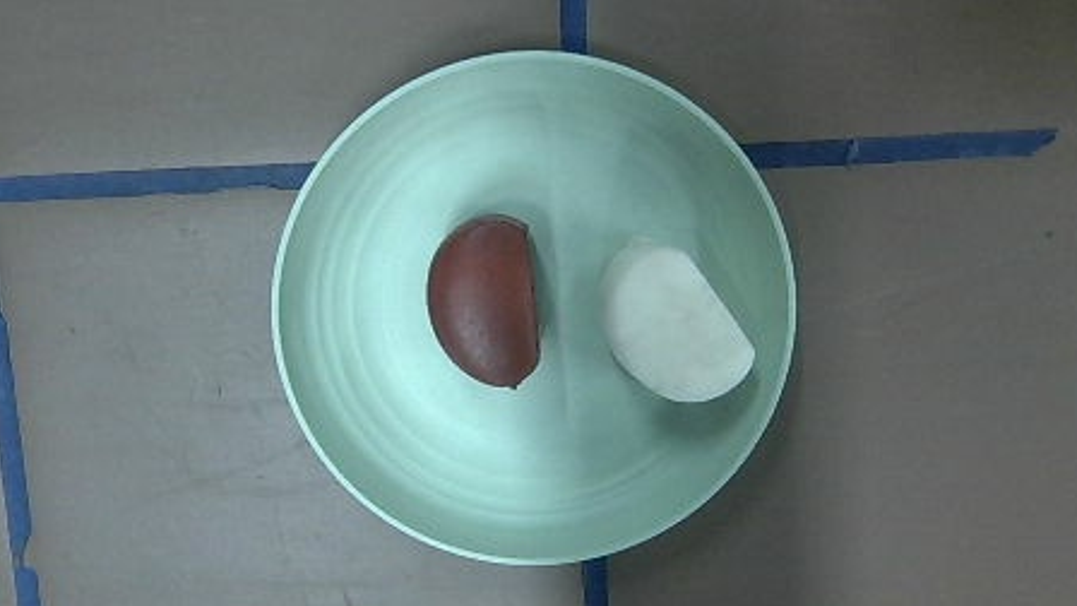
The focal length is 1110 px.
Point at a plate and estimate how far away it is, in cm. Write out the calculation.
Location: (570, 467)
Edges: (272, 307), (794, 307)
Size in pixels = 794 - 272 = 522 px
Actual size: about 19.7 cm
Distance from the camera = focal length * actual size / size in pixels = 1110 * 19.7 / 522 = 41.9 cm
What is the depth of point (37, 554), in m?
0.471
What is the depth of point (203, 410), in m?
0.459
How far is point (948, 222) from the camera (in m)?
0.442
